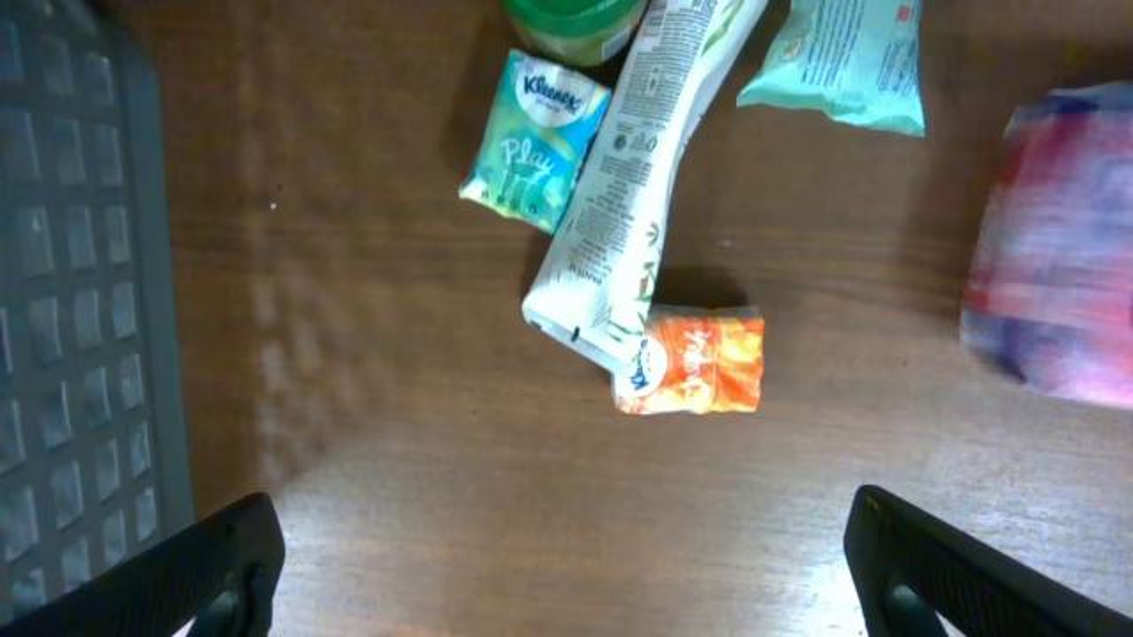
### Relative to the photo, should the tissue pack seen at (530, 145) be pushed down or up so it arrives at the orange packet seen at (696, 361)?
down

### So the gripper opens to 4 inches. Is the tissue pack seen at (530, 145) too wide for it? (Y/N)
N

### which direction does the white tube seen at (631, 177) need to be dragged to reach the teal pouch seen at (836, 64), right or left?
right

### For reaching the teal pouch seen at (836, 64), does the orange packet seen at (696, 361) go up or down in the picture?
up

### Horizontally in the image, is the teal pouch seen at (836, 64) on the left or the right of the tissue pack seen at (530, 145)?
right

